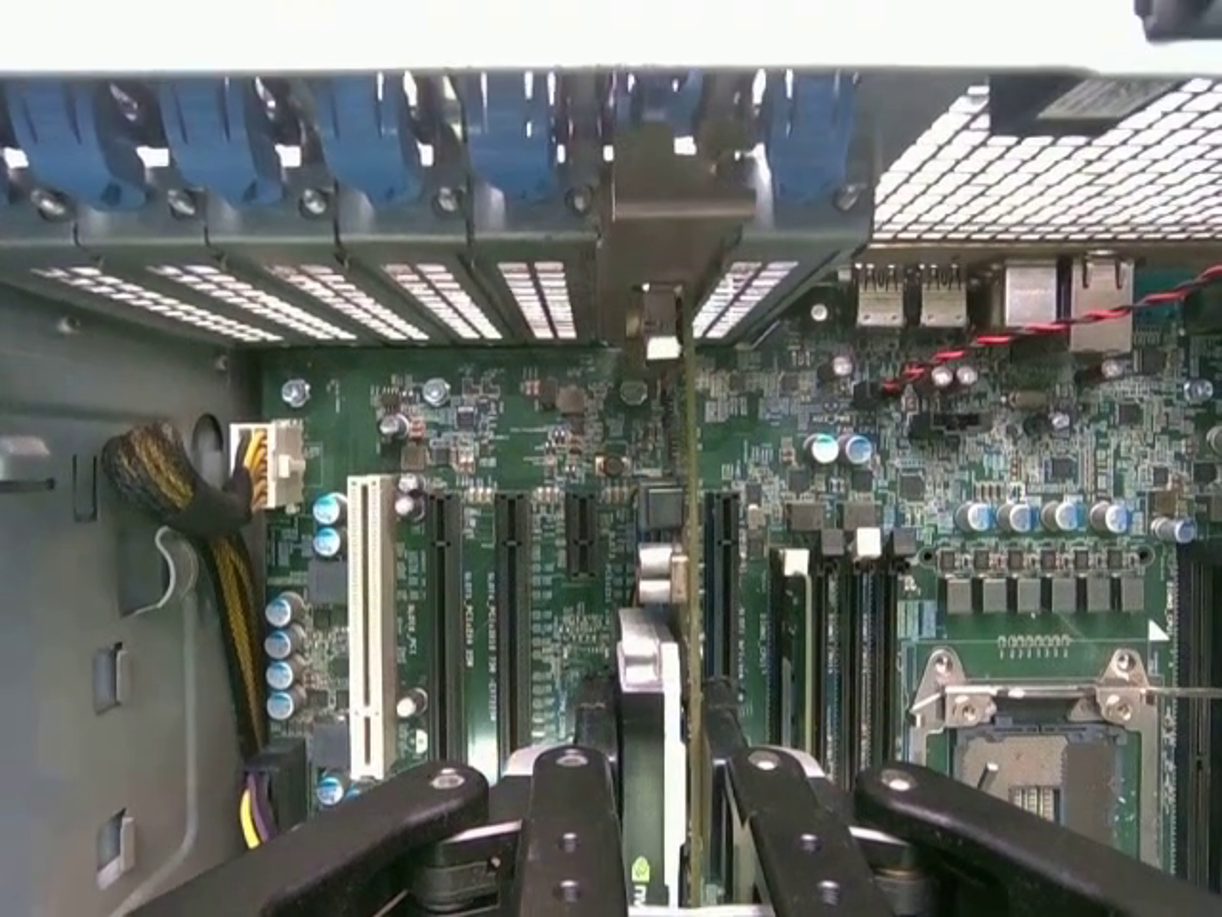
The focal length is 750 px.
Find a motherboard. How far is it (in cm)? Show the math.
Pixel: (940, 581)
Edges: (267, 532), (1178, 588)
Apparent span = sqrt((1178 - 267)**2 + (588 - 532)**2) = 913 px
Real span ~ 27.5 cm
Depth = focal length * real span / apparent span = 750 * 27.5 / 913 = 22.6 cm
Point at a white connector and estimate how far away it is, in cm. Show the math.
Pixel: (287, 438)
Edges: (267, 423), (267, 507)
Apparent span = 507 - 423 = 84 px
Real span ~ 2.2 cm
Depth = focal length * real span / apparent span = 750 * 2.2 / 84 = 19.6 cm
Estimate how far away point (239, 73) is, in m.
0.075
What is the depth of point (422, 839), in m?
0.092
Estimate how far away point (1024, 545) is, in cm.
22.5
